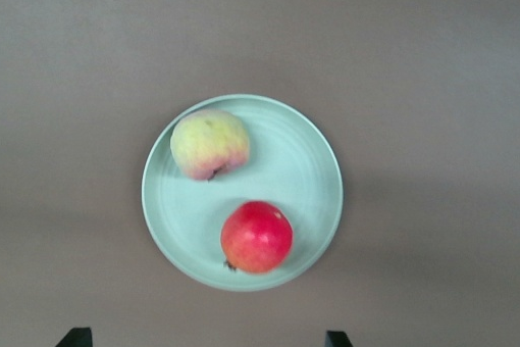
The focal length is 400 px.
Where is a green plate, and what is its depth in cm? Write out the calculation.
Location: (291, 172)
Opposite edges: (142, 192), (343, 192)
Apparent size = 343 − 142 = 201 px
Actual size ≈ 22.8 cm
Distance = focal length × actual size / apparent size = 400 × 22.8 / 201 = 45.4 cm
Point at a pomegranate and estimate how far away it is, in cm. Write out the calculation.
Location: (257, 232)
Opposite edges: (256, 200), (256, 273)
Apparent size = 273 − 200 = 73 px
Actual size ≈ 7.7 cm
Distance = focal length × actual size / apparent size = 400 × 7.7 / 73 = 42.2 cm
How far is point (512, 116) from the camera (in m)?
0.434
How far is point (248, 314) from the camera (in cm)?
50.9
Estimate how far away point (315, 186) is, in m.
0.454
